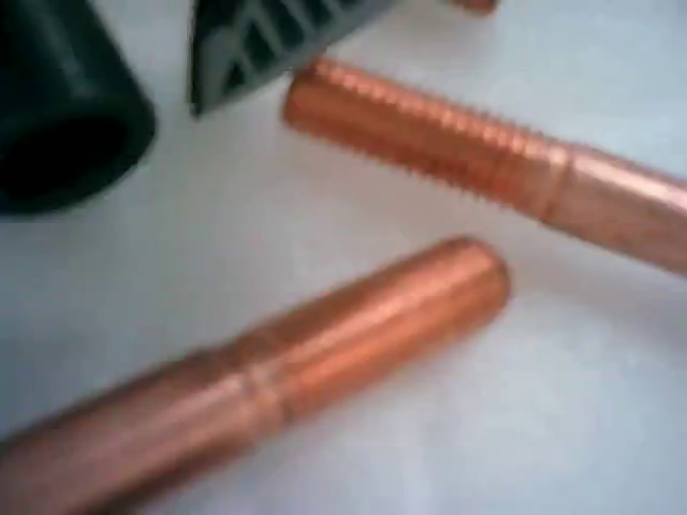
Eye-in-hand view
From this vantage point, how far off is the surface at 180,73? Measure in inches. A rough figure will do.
4

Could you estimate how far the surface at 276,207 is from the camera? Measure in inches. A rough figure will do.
5

